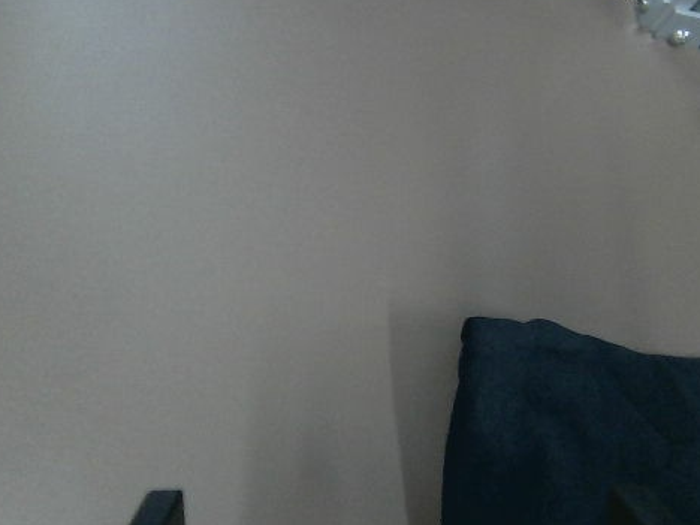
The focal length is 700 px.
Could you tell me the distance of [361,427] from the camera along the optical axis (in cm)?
25.4

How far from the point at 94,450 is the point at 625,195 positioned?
0.247 meters

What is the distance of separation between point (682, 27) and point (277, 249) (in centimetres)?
23.4

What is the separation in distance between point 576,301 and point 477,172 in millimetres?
69

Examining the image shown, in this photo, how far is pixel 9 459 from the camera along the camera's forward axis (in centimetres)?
22.7

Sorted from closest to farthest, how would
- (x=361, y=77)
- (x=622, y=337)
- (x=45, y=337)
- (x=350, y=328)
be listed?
(x=45, y=337) → (x=350, y=328) → (x=622, y=337) → (x=361, y=77)

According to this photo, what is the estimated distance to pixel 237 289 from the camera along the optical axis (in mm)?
266

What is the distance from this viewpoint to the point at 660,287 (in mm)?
305

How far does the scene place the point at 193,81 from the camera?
0.297m

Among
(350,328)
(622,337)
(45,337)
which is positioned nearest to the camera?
(45,337)

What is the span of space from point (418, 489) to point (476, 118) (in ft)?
0.544

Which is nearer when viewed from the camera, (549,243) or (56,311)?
(56,311)

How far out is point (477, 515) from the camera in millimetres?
247

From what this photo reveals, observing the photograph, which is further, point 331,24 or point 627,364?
point 331,24

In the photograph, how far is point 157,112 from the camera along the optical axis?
0.289m

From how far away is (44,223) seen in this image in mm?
262

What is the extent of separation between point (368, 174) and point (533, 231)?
0.248ft

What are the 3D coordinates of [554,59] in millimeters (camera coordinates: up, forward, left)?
(99, 339, -99)

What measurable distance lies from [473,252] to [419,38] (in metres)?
0.109

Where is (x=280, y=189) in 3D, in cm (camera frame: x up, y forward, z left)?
(3.0, 28.7, 2.9)

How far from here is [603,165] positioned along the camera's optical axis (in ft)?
1.061

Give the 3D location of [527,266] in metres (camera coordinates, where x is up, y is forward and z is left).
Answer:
(-0.002, 0.296, -0.075)
